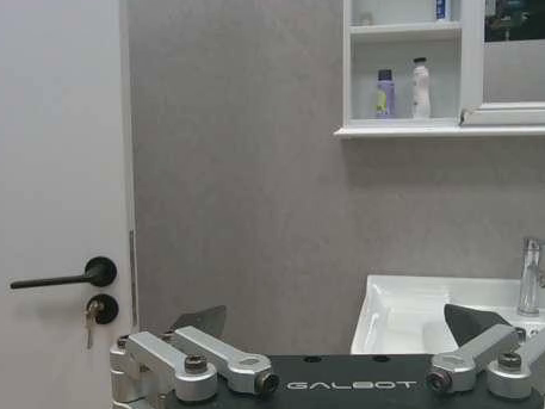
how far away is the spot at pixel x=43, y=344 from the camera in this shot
Maybe 32.6 inches.
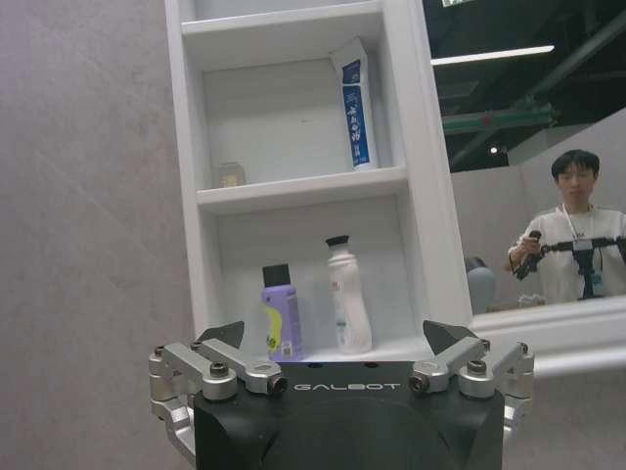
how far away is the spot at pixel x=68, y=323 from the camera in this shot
Maybe 22.2 inches.
